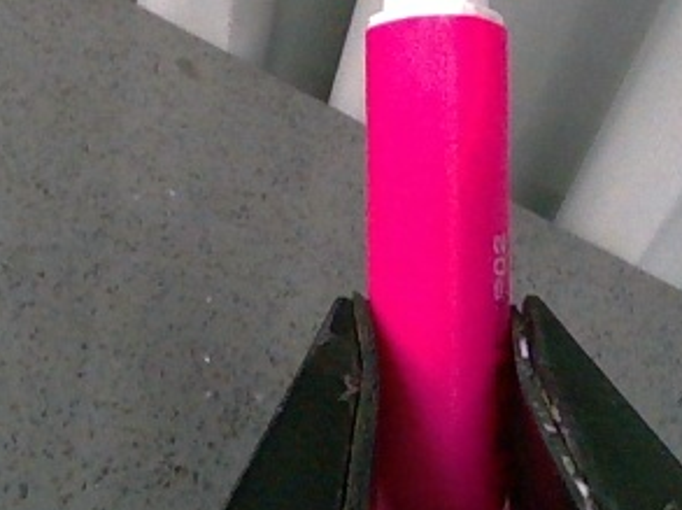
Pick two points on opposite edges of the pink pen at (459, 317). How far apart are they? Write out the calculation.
Actual span ≈ 1.3 cm
Opposite edges: (373, 317), (506, 317)
Apparent span = 506 - 373 = 133 px
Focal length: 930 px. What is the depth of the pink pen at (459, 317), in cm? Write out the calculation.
Distance = focal length * actual span / apparent span = 930 * 1.3 / 133 = 9.1 cm
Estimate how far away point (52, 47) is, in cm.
43.6
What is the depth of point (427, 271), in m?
0.090
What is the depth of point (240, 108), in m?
0.431
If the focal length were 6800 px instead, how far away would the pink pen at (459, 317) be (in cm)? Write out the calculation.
Distance = focal length * actual span / apparent span = 6800 * 1.3 / 133 = 66.5 cm
